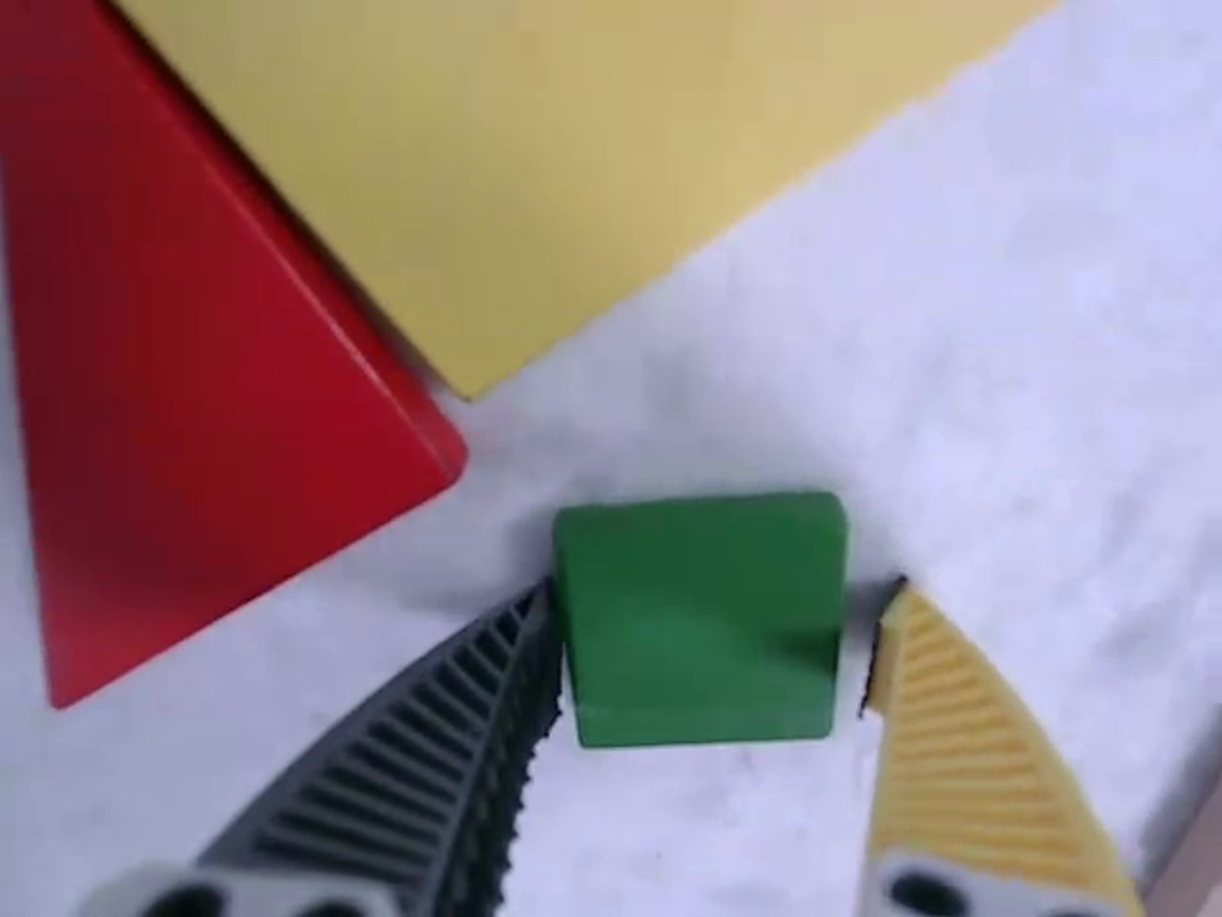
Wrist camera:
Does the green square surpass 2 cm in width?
yes

